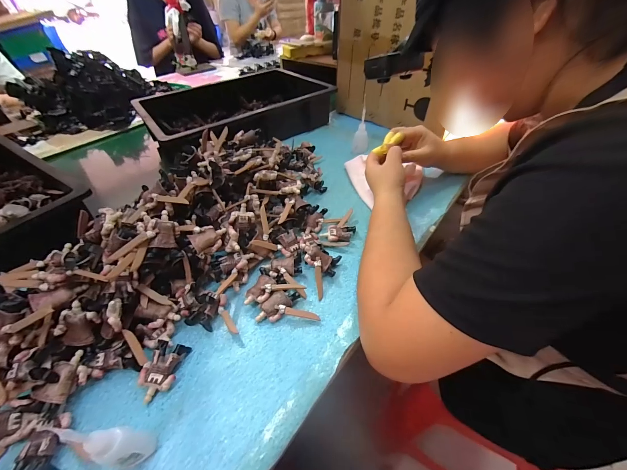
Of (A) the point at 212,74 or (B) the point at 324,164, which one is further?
(A) the point at 212,74

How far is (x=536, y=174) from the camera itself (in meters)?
0.227

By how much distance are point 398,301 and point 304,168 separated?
354 mm

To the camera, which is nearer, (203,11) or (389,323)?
(389,323)

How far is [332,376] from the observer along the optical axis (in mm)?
307

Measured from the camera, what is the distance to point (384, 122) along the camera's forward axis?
720 mm

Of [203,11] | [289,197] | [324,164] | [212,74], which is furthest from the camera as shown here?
[203,11]

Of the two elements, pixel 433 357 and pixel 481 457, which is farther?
pixel 481 457

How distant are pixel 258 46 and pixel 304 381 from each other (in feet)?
4.769

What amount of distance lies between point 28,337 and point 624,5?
63.2cm

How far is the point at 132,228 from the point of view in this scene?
33.7 cm

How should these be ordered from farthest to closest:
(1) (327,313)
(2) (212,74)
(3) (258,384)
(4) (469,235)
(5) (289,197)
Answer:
(2) (212,74)
(5) (289,197)
(1) (327,313)
(3) (258,384)
(4) (469,235)

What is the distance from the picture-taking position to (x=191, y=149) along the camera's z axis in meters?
0.446

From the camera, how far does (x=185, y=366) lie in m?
0.312

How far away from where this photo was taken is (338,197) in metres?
0.534

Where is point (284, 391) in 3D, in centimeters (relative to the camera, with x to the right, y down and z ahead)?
(-3.1, 16.7, 29.2)

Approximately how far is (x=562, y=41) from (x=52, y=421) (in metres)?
0.590

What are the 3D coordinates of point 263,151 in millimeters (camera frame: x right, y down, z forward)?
(-97, -161, 524)

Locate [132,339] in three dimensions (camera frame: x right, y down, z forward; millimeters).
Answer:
(-203, 117, 306)

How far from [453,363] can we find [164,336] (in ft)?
1.058

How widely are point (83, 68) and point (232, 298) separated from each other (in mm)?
863

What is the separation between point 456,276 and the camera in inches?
10.10

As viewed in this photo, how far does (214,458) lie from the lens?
25.2cm
